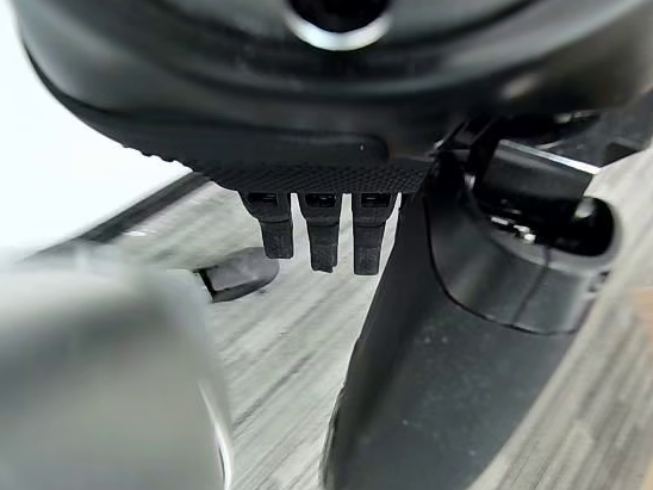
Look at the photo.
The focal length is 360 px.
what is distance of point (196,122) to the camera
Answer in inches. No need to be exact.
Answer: 2 inches
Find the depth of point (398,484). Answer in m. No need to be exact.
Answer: 0.08 meters
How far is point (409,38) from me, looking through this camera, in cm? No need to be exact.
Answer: 4 centimeters
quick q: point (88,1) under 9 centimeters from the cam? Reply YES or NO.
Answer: YES
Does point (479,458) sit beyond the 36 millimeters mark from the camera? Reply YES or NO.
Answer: YES
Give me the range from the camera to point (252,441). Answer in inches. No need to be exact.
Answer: 22 inches
